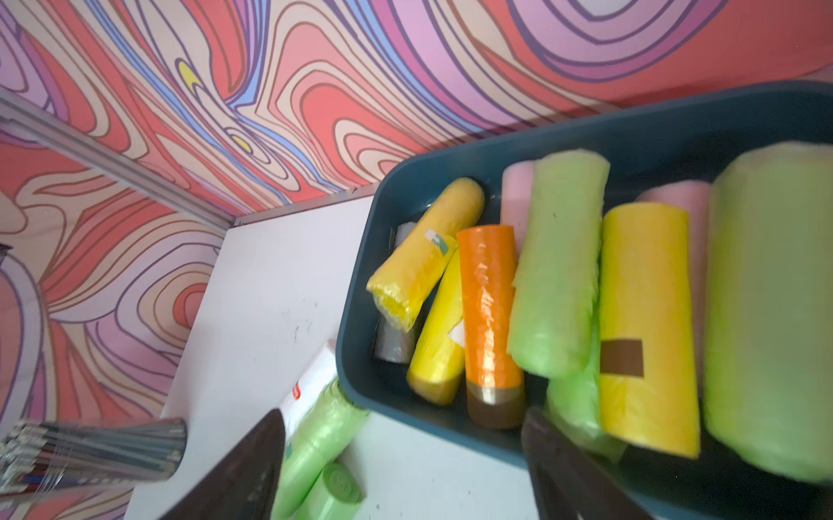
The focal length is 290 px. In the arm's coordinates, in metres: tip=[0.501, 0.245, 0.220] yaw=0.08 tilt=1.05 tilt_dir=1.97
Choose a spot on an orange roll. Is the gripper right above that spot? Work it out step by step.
Orange roll: at (496, 399)
Spot straight below the gripper: (508, 431)
Offset right in the image ≈ -0.004 m
Offset up in the image ≈ 0.020 m
Image right, in the arm's axes = (cos(yaw), sin(yaw)) = (cos(0.08), sin(0.08)) = (0.997, 0.080)
Image up, in the arm's axes = (-sin(yaw), cos(yaw)) = (-0.080, 0.997)
Move = offset right × image right + offset up × image up = -0.004 × (0.997, 0.080) + 0.020 × (-0.080, 0.997) = (-0.006, 0.020) m
New position = tip + move = (0.501, 0.245) + (-0.006, 0.020) = (0.495, 0.265) m
Length of the move = √((-0.006)² + 0.020²) = 0.021 m
Lined up (within 0.02 m)? 0.021 ≥ 0.02, so no
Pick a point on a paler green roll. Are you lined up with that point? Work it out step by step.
Paler green roll: at (556, 277)
Spot straight below the gripper: (508, 431)
Offset right in the image ≈ 0.057 m
Offset up in the image ≈ 0.087 m
Image right, in the arm's axes = (cos(yaw), sin(yaw)) = (cos(0.08), sin(0.08)) = (0.997, 0.080)
Image up, in the arm's axes = (-sin(yaw), cos(yaw)) = (-0.080, 0.997)
Move = offset right × image right + offset up × image up = 0.057 × (0.997, 0.080) + 0.087 × (-0.080, 0.997) = (0.050, 0.091) m
New position = tip + move = (0.501, 0.245) + (0.050, 0.091) = (0.551, 0.336) m
Length of the move = √(0.050² + 0.091²) = 0.104 m
Lined up (within 0.02 m)? 0.104 ≥ 0.02, so no
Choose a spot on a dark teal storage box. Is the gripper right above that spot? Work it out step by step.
Dark teal storage box: at (669, 141)
Spot straight below the gripper: (508, 431)
Offset right in the image ≈ 0.161 m
Offset up in the image ≈ 0.191 m
Image right, in the arm's axes = (cos(yaw), sin(yaw)) = (cos(0.08), sin(0.08)) = (0.997, 0.080)
Image up, in the arm's axes = (-sin(yaw), cos(yaw)) = (-0.080, 0.997)
Move = offset right × image right + offset up × image up = 0.161 × (0.997, 0.080) + 0.191 × (-0.080, 0.997) = (0.145, 0.203) m
New position = tip + move = (0.501, 0.245) + (0.145, 0.203) = (0.646, 0.448) m
Length of the move = √(0.145² + 0.203²) = 0.249 m
Lined up (within 0.02 m)? 0.249 ≥ 0.02, so no
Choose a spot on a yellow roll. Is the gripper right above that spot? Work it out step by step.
Yellow roll: at (649, 408)
Spot straight below the gripper: (508, 431)
Offset right in the image ≈ 0.084 m
Offset up in the image ≈ 0.010 m
Image right, in the arm's axes = (cos(yaw), sin(yaw)) = (cos(0.08), sin(0.08)) = (0.997, 0.080)
Image up, in the arm's axes = (-sin(yaw), cos(yaw)) = (-0.080, 0.997)
Move = offset right × image right + offset up × image up = 0.084 × (0.997, 0.080) + 0.010 × (-0.080, 0.997) = (0.083, 0.017) m
New position = tip + move = (0.501, 0.245) + (0.083, 0.017) = (0.584, 0.262) m
Length of the move = √(0.083² + 0.017²) = 0.085 m
Lined up (within 0.02 m)? 0.085 ≥ 0.02, so no
